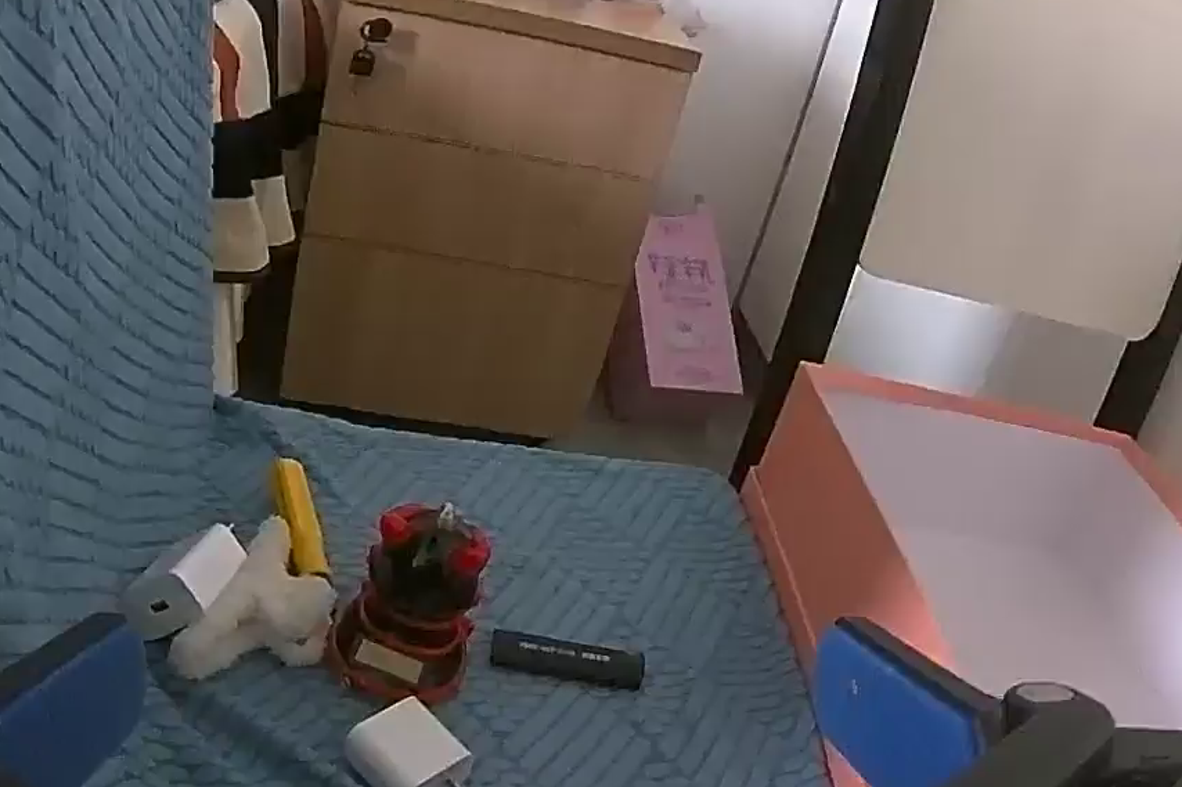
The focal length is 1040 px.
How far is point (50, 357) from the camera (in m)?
0.38
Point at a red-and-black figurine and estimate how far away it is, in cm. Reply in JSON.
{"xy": [417, 610], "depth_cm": 50.3}
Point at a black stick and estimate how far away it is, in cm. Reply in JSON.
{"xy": [569, 661], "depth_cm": 53.9}
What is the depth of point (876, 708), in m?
0.12
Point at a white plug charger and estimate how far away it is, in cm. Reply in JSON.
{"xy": [410, 751], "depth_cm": 45.1}
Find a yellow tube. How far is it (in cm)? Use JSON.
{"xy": [295, 516], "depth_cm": 57.5}
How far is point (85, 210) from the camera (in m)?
0.40
